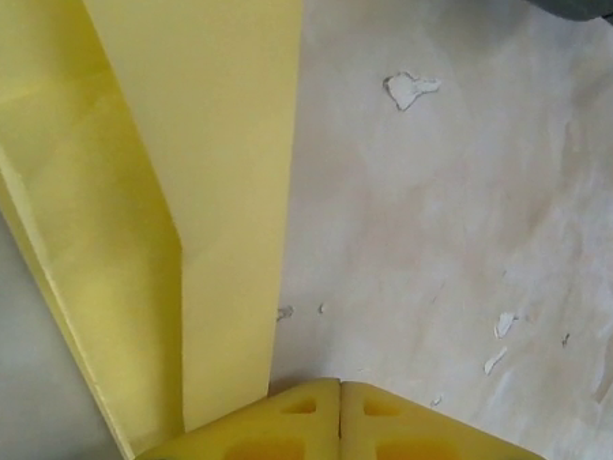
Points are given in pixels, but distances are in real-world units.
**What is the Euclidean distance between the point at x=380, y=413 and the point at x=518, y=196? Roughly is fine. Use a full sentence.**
Going straight from the point at x=380, y=413 to the point at x=518, y=196 covers 79 millimetres.

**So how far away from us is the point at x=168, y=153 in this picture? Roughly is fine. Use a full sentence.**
The point at x=168, y=153 appears at a camera distance of 66 millimetres.

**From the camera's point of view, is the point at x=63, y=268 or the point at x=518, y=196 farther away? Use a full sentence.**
Of the point at x=518, y=196 and the point at x=63, y=268, the one farther from the camera is the point at x=518, y=196.

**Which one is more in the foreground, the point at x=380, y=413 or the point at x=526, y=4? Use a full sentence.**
Measured from the camera, the closer of the point at x=380, y=413 and the point at x=526, y=4 is the point at x=380, y=413.

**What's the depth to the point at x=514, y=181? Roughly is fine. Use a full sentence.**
From the viewpoint of this photo, the point at x=514, y=181 is 133 millimetres away.

